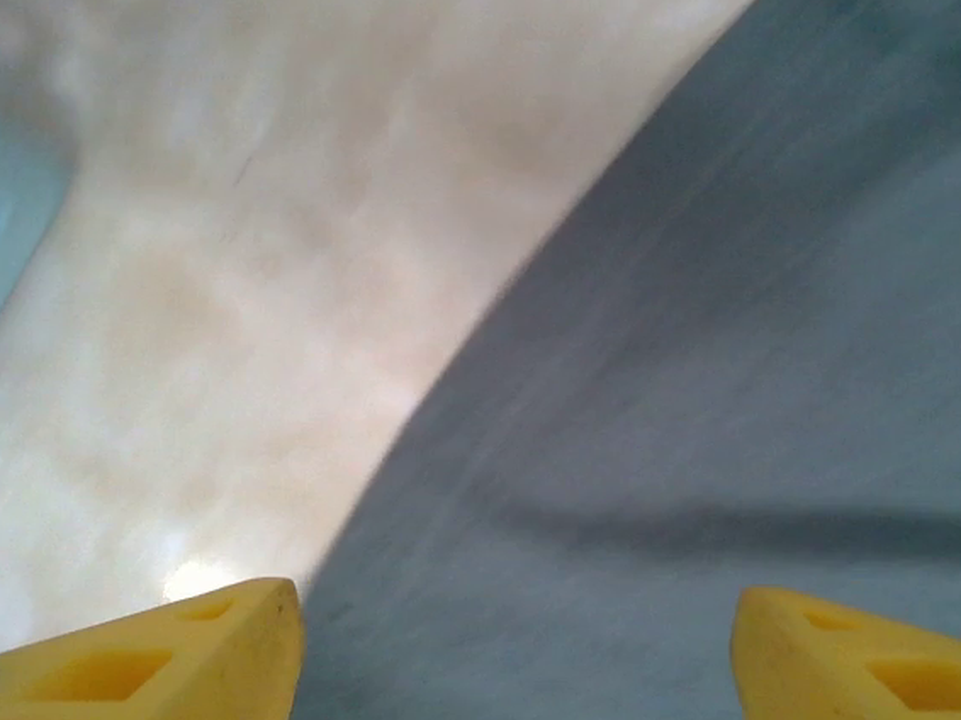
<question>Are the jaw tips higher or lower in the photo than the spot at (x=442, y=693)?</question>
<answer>In the photo, the jaw tips appear higher than the spot at (x=442, y=693).</answer>
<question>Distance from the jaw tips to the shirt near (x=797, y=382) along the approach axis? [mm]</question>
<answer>Close to 84 millimetres.</answer>
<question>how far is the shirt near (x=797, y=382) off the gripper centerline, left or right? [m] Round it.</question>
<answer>0.07 metres to the right or so.</answer>
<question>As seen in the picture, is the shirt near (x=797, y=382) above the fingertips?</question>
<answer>Yes.</answer>
